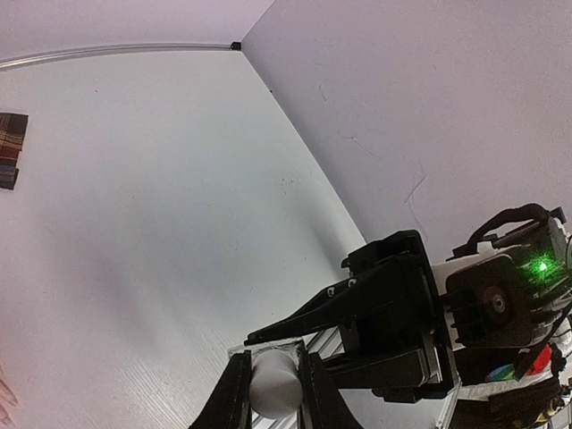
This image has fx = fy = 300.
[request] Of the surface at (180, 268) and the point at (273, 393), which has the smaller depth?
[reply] the point at (273, 393)
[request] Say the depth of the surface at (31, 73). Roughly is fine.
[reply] 15 inches
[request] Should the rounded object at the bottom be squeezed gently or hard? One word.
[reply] Gently
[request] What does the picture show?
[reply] A black robot gripper with a lit green light reaches over a white surface, near a rounded whitish object between dark fingers at the bottom edge.
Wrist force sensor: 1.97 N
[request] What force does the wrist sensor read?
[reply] 1.97 N
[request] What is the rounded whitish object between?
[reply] Two dark gripper fingers
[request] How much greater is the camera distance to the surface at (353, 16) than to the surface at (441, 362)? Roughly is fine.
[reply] 19 inches
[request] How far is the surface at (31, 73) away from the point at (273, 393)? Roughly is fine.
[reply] 25 inches
